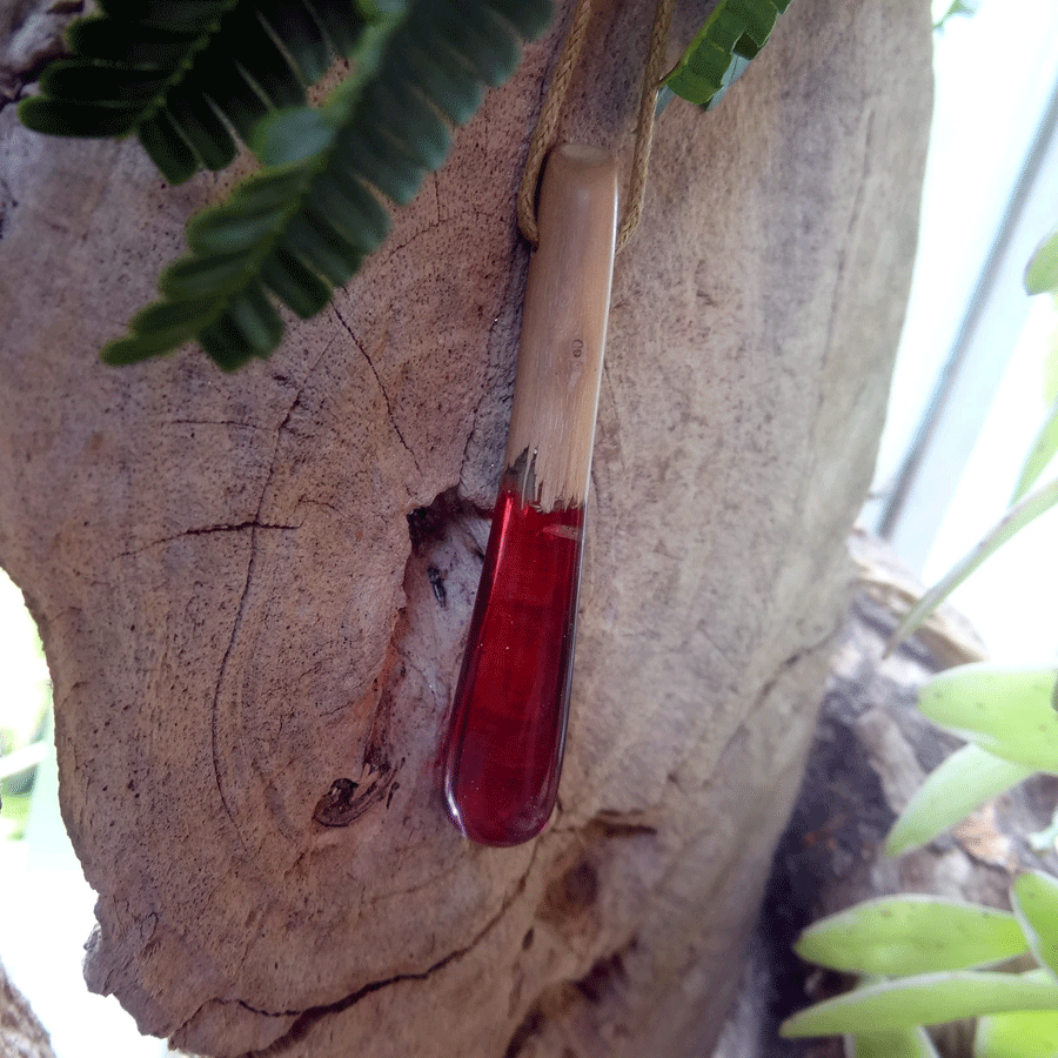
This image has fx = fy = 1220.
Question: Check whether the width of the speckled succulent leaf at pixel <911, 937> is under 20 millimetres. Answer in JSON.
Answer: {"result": true}

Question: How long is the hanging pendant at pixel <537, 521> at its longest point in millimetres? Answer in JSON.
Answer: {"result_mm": 62}

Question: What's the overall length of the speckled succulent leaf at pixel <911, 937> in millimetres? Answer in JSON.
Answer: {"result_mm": 28}

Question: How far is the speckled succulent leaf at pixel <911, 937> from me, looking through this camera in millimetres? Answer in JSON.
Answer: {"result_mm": 150}

